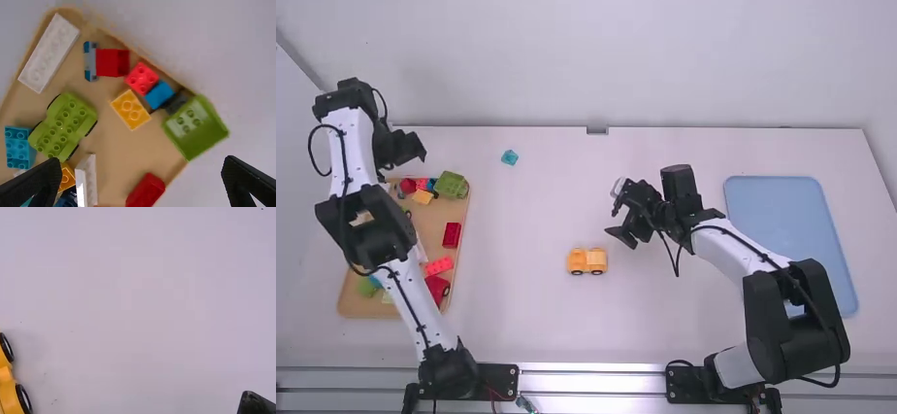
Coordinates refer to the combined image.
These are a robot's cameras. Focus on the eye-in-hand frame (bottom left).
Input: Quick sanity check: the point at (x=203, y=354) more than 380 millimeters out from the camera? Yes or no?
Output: No
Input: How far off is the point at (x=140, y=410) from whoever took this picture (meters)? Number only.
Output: 0.215
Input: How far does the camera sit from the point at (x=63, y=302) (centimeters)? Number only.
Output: 24.8
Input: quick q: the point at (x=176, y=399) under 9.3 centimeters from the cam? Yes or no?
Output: No
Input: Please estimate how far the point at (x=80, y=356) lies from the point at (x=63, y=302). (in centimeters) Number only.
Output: 5.7
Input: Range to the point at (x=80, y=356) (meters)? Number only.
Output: 0.227
